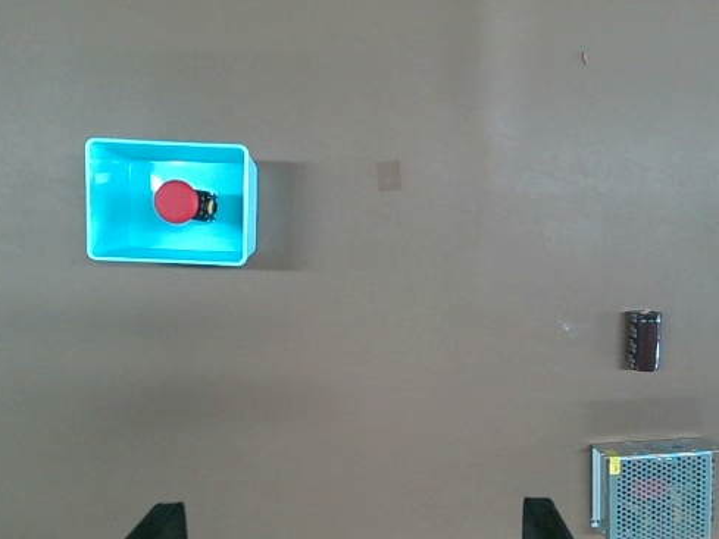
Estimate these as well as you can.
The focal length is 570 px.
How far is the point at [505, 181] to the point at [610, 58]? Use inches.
roughly 6.4 in

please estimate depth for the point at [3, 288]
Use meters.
roughly 0.604 m

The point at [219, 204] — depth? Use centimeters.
roughly 59.1 cm

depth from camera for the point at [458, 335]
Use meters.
roughly 0.591 m

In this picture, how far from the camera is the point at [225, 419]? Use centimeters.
roughly 60.5 cm

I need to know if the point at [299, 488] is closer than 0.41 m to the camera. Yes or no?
no

